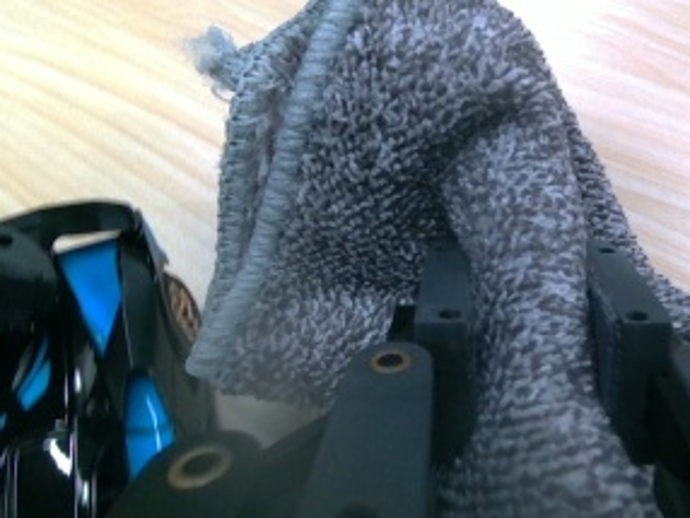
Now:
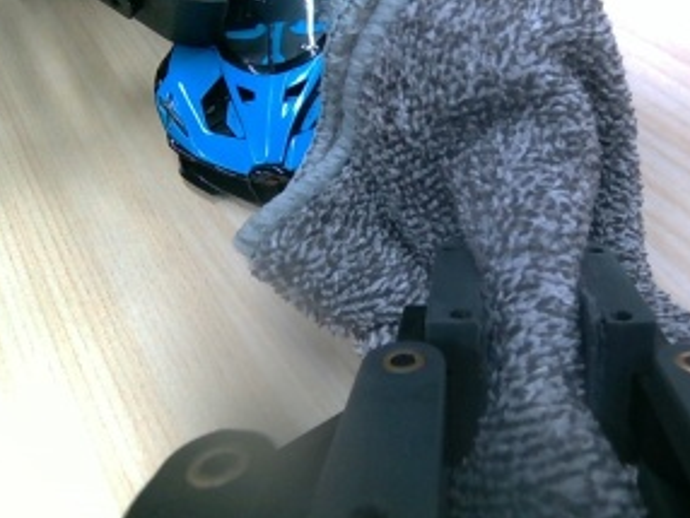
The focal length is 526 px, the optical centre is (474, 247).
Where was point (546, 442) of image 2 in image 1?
moved
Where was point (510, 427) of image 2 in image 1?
moved
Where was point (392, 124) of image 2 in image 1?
moved
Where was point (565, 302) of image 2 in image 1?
moved
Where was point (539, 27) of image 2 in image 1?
moved
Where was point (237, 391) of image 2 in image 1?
out of view
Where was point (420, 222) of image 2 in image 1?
moved
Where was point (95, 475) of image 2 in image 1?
out of view
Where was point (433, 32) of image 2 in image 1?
moved
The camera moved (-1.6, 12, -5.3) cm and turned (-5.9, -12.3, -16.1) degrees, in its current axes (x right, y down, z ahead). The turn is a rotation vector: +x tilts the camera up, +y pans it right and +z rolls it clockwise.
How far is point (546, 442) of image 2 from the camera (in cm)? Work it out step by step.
In image 1: it moved, so can't triangulate
Depth ≈ 6.6 cm
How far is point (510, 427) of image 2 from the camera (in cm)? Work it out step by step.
In image 1: it moved, so can't triangulate
Depth ≈ 6.8 cm
